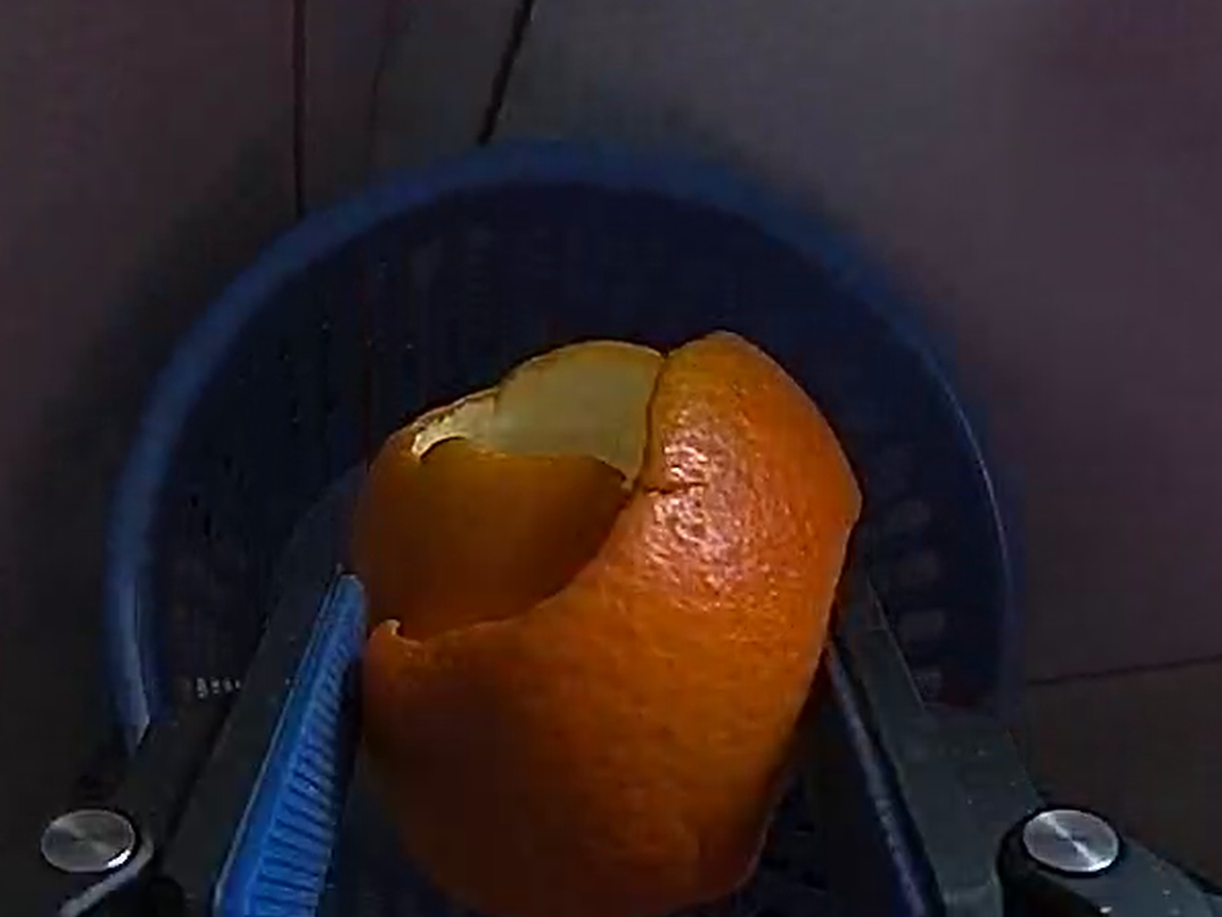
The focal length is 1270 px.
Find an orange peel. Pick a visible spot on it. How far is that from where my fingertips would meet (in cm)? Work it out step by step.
Where the fingertips would meet: pixel (566, 619), depth: about 13.1 cm
Orange peel: pixel (614, 628), depth: about 9.5 cm
Forward = object depth - fingertip depth = 9.5 - 13.1 = -3.6 cm
Right of the fingertips: about 0.4 cm
Down from the fingertips: about -0.9 cm
Straight-line distance = sqrt(forward^2 + right^2 + down^2) = sqrt((-3.6)^2 + 0.4^2 + (-0.9)^2) = 3.7 cm
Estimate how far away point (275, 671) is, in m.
0.097
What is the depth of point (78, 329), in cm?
31.5
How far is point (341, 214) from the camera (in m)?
0.334
